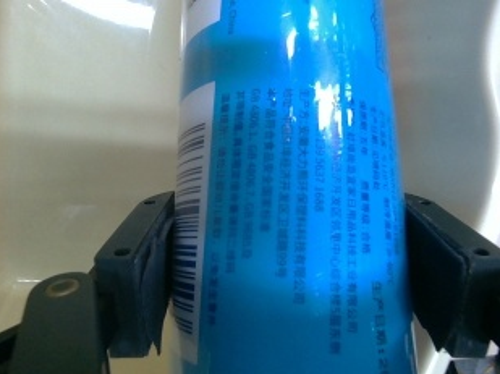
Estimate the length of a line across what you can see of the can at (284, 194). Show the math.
Physical size ~ 5.2 cm
Endpoints: (175, 194), (402, 194)
Size in pixels = 402 - 175 = 227 px
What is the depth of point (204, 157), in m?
0.076
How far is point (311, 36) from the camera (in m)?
0.074
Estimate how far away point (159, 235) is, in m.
0.080
